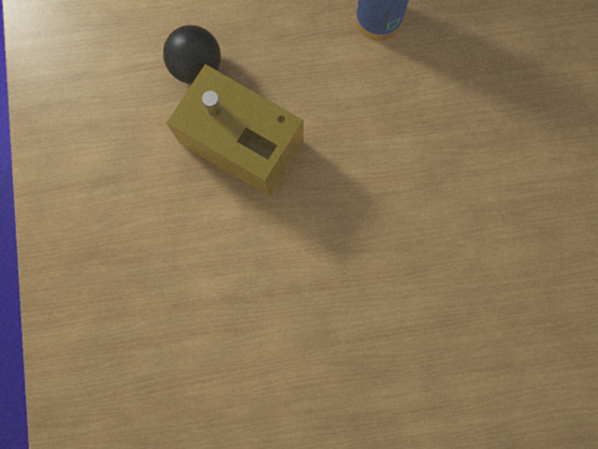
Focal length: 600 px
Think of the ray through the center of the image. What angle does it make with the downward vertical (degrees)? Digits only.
10

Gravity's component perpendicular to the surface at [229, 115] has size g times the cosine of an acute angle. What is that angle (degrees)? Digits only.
0

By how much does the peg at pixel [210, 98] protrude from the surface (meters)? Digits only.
0.03

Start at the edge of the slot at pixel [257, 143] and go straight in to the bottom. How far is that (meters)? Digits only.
0.02

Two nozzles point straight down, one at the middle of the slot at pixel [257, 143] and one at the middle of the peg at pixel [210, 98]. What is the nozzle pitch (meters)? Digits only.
0.06

